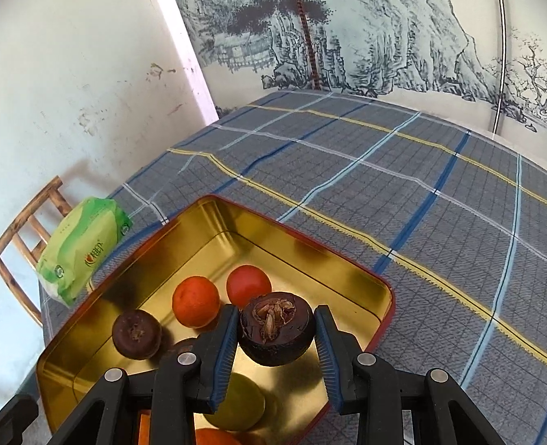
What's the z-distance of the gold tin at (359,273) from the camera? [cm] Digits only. 13.4
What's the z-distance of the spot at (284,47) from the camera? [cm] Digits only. 59.8
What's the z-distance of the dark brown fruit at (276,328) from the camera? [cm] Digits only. 10.5
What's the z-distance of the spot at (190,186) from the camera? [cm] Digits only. 30.8
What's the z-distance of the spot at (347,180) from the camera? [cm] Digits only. 27.0
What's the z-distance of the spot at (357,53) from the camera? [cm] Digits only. 50.0
